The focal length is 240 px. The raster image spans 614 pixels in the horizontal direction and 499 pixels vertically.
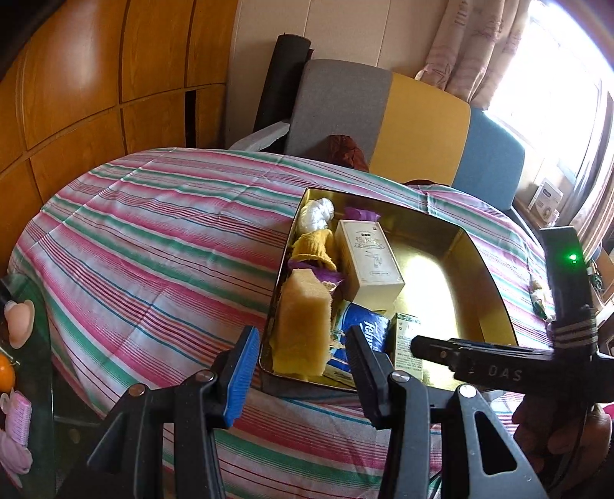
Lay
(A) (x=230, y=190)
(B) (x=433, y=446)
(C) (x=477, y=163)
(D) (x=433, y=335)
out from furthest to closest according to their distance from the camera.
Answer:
(C) (x=477, y=163), (A) (x=230, y=190), (D) (x=433, y=335), (B) (x=433, y=446)

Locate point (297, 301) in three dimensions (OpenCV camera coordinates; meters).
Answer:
(-0.002, 0.021, 0.150)

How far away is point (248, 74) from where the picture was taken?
956 millimetres

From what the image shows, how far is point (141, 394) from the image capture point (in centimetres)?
6.0

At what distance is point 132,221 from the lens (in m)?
0.307

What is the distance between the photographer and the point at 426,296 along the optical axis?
10.98 inches

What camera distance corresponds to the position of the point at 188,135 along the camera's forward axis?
36.55 inches

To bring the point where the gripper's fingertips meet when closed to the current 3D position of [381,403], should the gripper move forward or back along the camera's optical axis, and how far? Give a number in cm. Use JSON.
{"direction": "back", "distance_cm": 6.4}

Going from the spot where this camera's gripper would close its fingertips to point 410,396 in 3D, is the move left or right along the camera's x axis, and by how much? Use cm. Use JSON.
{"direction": "right", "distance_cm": 3.6}

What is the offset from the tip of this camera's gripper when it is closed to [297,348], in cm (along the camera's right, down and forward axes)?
(-0.2, 2.0, 2.3)

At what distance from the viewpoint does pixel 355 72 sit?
71.0cm

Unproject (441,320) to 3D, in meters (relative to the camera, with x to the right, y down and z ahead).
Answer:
(0.176, 0.066, 0.253)

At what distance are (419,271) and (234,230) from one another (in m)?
0.270

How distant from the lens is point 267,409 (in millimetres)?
165

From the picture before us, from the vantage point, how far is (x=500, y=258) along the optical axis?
0.399m

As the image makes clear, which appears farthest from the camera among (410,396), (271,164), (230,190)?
(271,164)

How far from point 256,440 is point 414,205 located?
1.643ft

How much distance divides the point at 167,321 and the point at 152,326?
0.66 inches

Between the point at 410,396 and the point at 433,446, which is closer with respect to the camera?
the point at 410,396

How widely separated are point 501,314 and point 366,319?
188 millimetres

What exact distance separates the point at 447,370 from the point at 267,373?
0.199 meters

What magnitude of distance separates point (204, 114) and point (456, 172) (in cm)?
122.1

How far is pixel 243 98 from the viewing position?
1.055 meters

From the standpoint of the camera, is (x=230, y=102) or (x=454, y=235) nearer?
(x=454, y=235)

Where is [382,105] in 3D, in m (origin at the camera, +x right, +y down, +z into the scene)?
(0.326, -0.659, 0.750)

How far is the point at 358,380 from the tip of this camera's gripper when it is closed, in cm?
5.1
